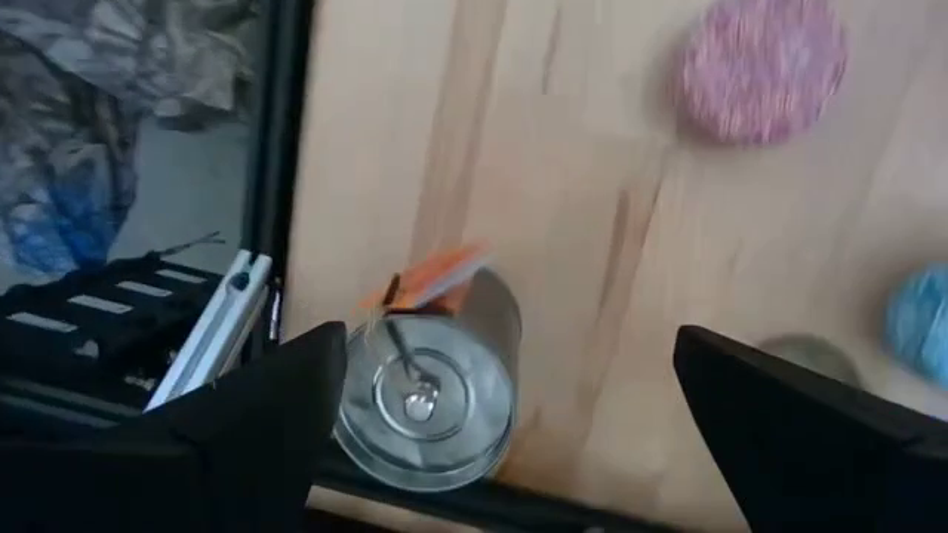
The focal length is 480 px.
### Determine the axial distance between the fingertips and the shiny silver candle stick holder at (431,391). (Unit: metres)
0.055 m.

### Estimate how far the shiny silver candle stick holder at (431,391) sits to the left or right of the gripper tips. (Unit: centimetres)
2.5 cm left.

